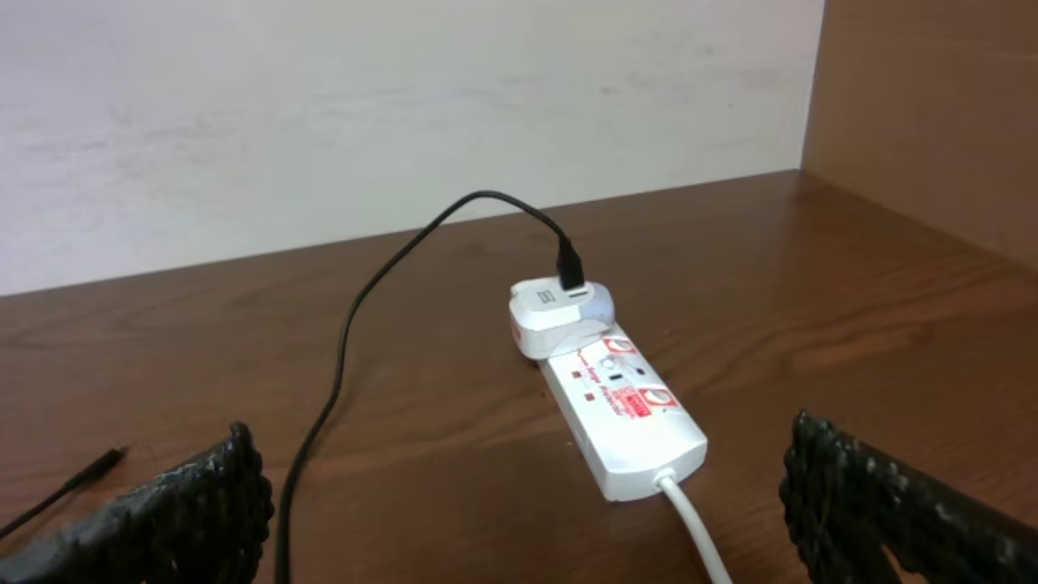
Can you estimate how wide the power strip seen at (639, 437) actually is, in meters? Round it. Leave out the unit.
0.06
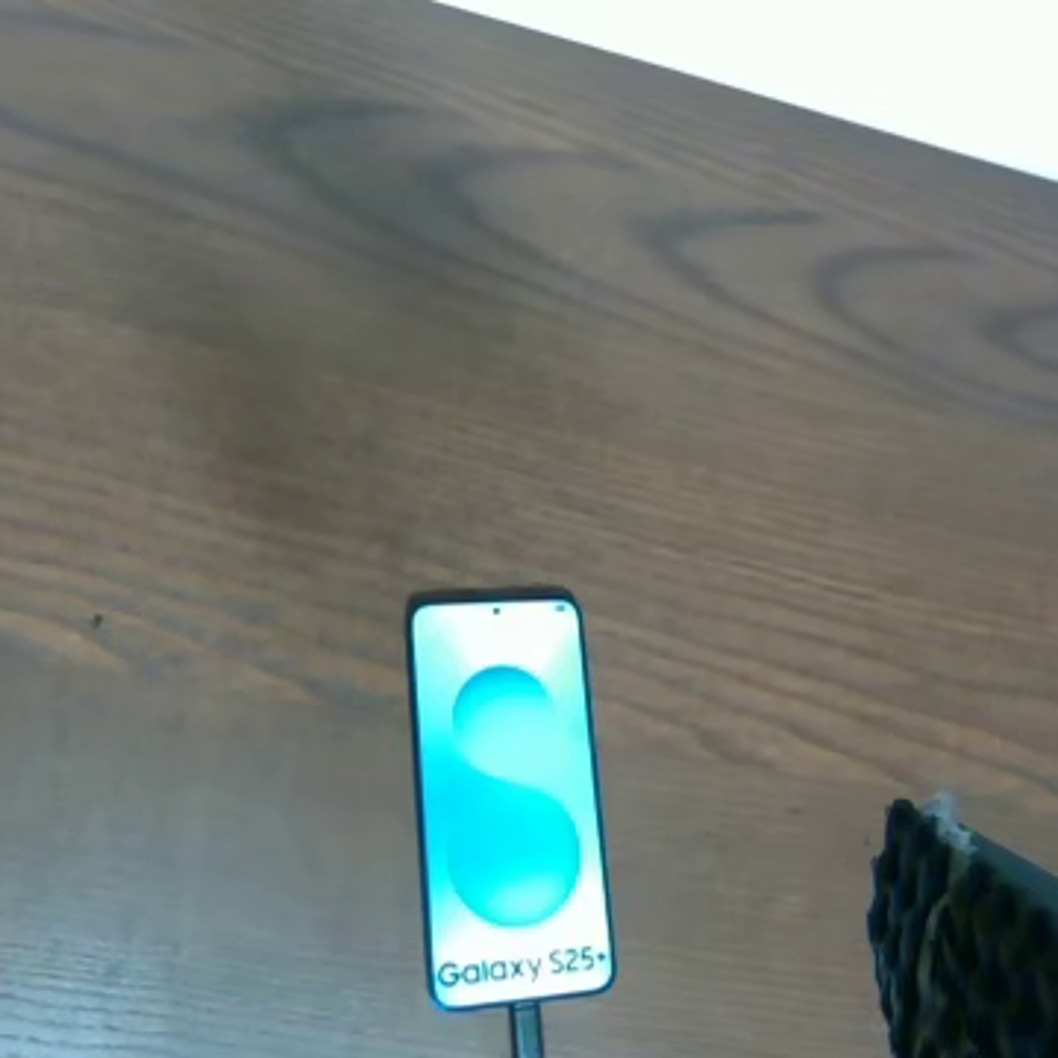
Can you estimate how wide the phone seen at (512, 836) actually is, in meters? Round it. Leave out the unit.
0.08
